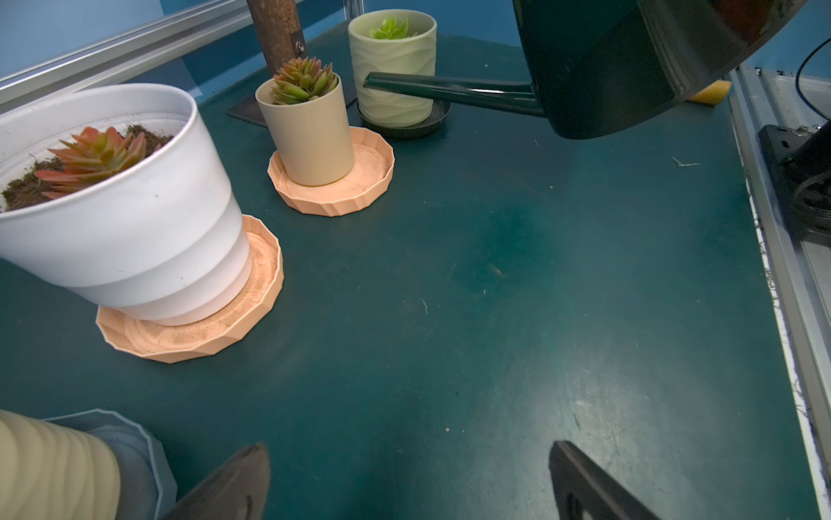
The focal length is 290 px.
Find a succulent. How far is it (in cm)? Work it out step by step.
Location: (304, 80)
Opposite edges: (276, 84), (335, 74)
Size in the image = √((335 - 276)² + (84 - 74)²) = 60 px
True size ≈ 5.6 cm
Distance = focal length · true size / size in the image = 290 · 5.6 / 60 = 27.1 cm
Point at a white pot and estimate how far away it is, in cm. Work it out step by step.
Location: (402, 56)
Opposite edges: (353, 68), (434, 68)
Size in the image = 434 - 353 = 81 px
True size ≈ 9.8 cm
Distance = focal length · true size / size in the image = 290 · 9.8 / 81 = 35.1 cm
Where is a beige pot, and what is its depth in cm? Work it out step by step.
Location: (307, 127)
Opposite edges: (271, 136), (348, 123)
Size in the image = √((348 - 271)² + (136 - 123)²) = 78 px
True size ≈ 7.7 cm
Distance = focal length · true size / size in the image = 290 · 7.7 / 78 = 28.6 cm
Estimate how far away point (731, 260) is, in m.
0.269
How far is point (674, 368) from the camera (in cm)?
21.6
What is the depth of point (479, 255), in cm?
27.8
